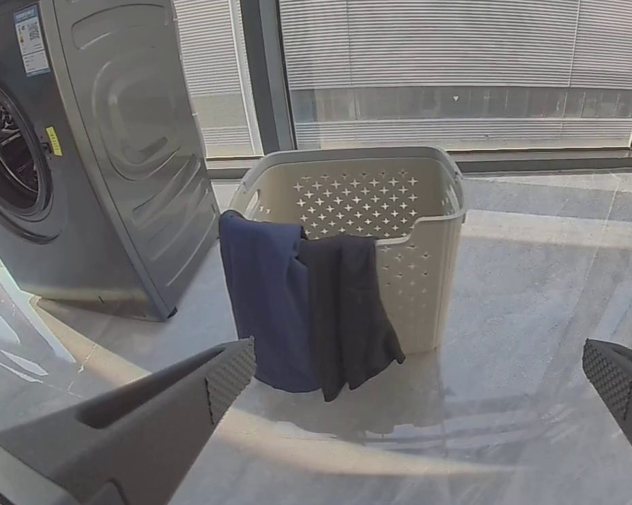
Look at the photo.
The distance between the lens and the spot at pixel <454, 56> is 1.017 m.
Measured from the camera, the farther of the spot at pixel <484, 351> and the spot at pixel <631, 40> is the spot at pixel <631, 40>.
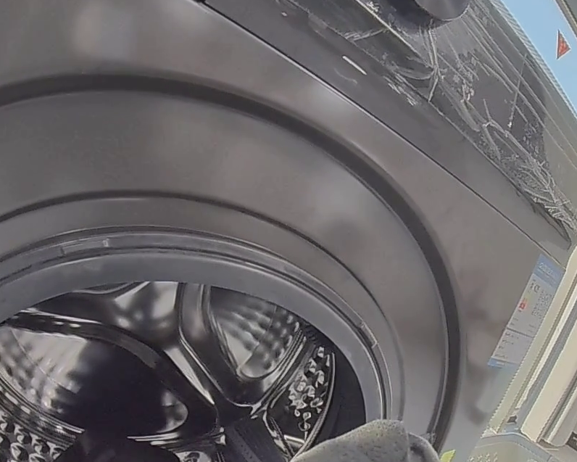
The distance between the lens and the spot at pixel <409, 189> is 0.208 m.
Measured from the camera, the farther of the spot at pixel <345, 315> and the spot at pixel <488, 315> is the spot at pixel <488, 315>.
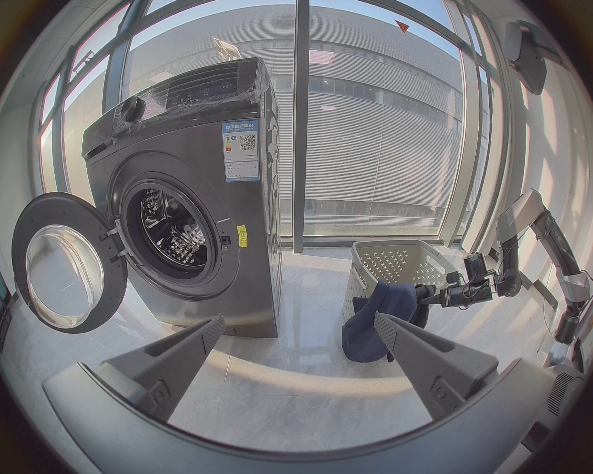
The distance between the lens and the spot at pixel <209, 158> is 0.264 m.
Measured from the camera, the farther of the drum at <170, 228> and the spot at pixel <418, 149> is the spot at pixel <418, 149>.
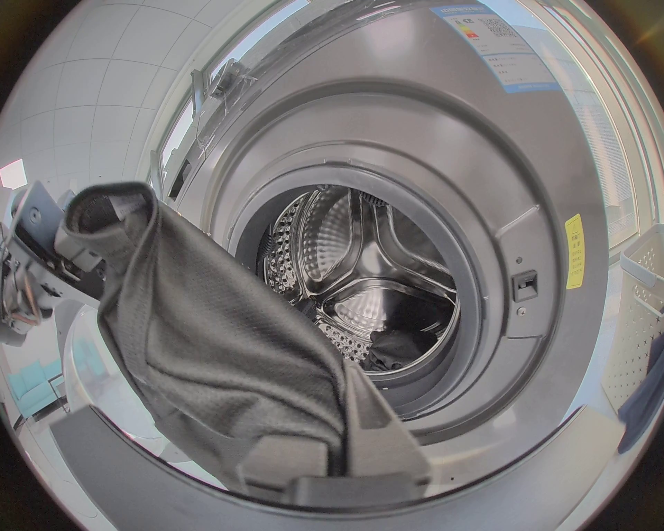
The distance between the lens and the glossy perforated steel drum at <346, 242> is 0.464 m.
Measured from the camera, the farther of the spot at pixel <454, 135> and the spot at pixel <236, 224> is the spot at pixel <236, 224>.
